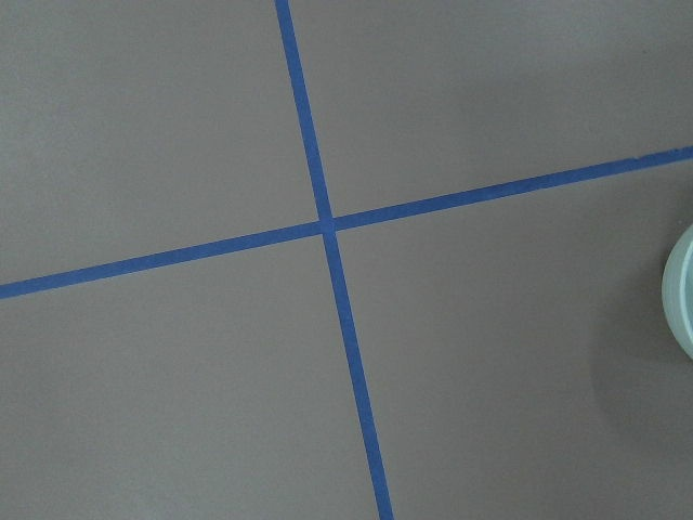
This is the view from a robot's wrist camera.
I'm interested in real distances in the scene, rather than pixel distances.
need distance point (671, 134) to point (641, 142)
~23 mm.
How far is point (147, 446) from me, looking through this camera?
~358 mm.
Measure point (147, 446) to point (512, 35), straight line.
~399 mm.
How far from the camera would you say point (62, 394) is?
~359 mm.
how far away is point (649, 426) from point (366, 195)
~262 mm.
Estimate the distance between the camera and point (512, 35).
~371 mm.
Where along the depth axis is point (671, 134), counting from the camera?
~368 mm.
